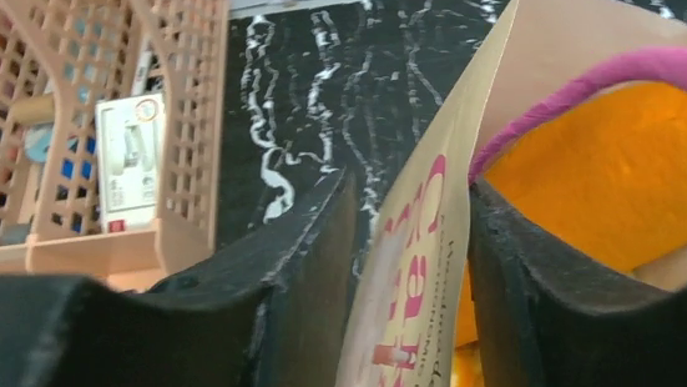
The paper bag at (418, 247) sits two centimetres from the gripper's fingertips.
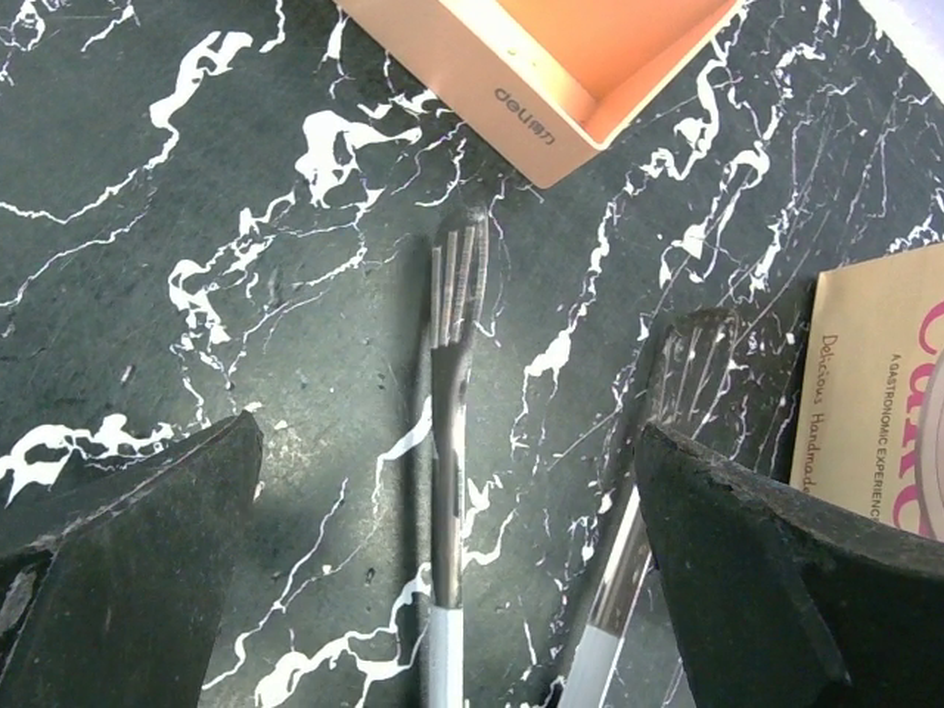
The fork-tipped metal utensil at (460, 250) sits thirteen centimetres from the gripper's fingertips.
